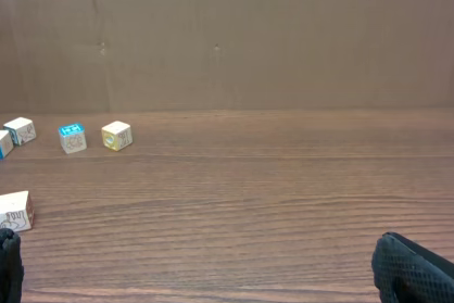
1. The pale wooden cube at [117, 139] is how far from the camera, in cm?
50.5
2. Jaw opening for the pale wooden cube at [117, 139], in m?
0.042
